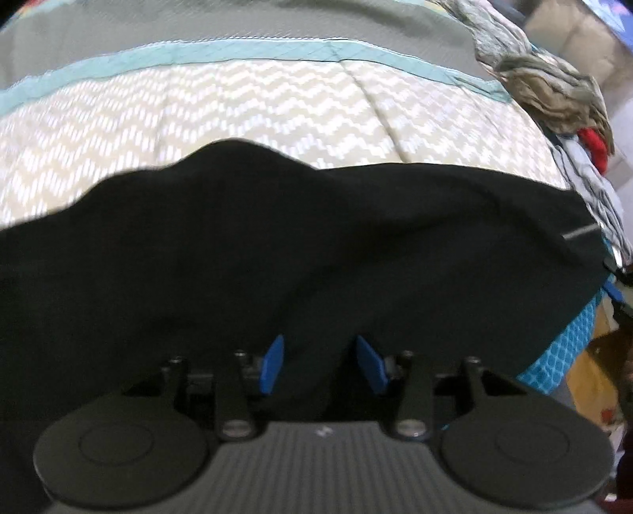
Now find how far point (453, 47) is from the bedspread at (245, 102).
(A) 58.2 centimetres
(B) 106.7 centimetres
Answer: (A) 58.2 centimetres
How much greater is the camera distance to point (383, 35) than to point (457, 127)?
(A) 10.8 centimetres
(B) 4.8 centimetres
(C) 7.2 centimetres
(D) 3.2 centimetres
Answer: (A) 10.8 centimetres
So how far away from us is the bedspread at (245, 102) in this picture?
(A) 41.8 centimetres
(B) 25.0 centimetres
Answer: (B) 25.0 centimetres
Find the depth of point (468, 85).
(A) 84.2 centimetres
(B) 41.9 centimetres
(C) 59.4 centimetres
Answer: (B) 41.9 centimetres
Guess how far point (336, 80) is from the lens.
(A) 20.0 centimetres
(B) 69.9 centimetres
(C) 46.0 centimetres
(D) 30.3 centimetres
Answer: (D) 30.3 centimetres
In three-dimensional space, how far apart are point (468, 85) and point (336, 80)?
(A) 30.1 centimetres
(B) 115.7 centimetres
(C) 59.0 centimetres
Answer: (A) 30.1 centimetres
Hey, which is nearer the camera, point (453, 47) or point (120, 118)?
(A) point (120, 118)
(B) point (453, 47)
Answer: (A) point (120, 118)
